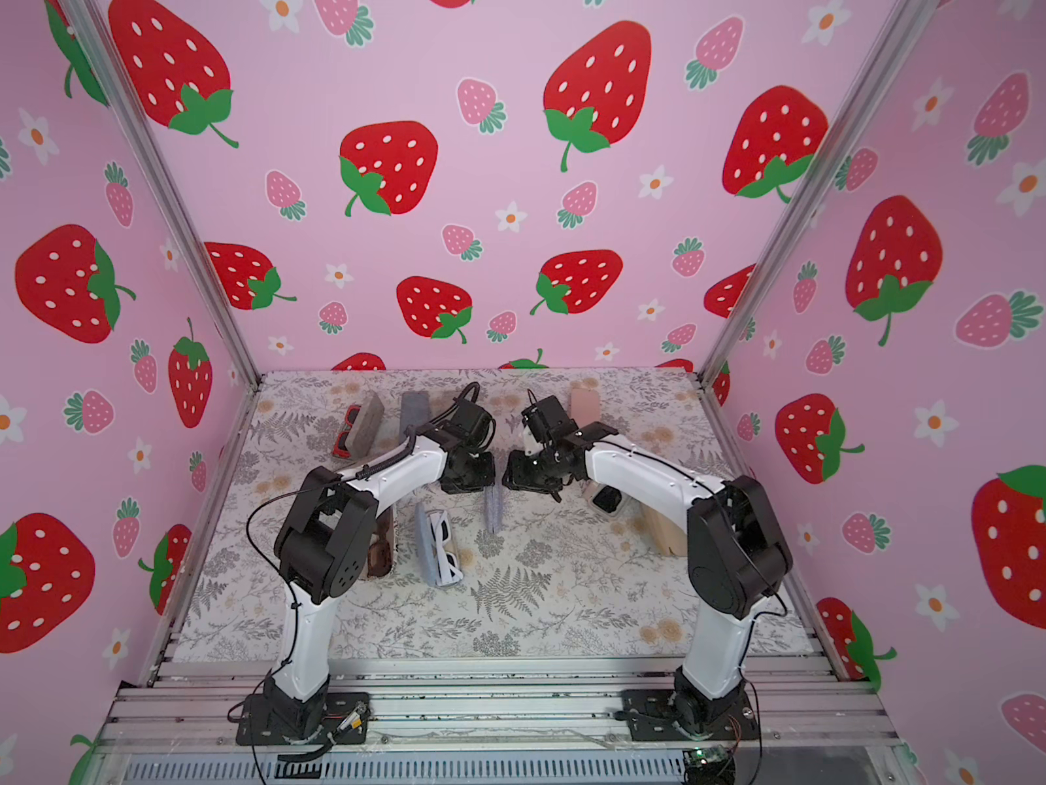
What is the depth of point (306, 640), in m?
0.589
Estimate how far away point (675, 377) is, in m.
1.249
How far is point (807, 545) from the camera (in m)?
0.927
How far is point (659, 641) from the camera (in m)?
0.830
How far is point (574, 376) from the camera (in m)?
1.251
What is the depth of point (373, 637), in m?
0.838
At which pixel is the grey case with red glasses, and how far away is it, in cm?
(362, 426), 104.4 cm
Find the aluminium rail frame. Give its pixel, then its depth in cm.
(428, 722), 76.5 cm
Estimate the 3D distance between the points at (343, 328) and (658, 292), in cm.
74.6
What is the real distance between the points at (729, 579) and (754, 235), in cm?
80.5
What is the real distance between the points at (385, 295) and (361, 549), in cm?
70.2
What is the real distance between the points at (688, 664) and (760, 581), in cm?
21.6
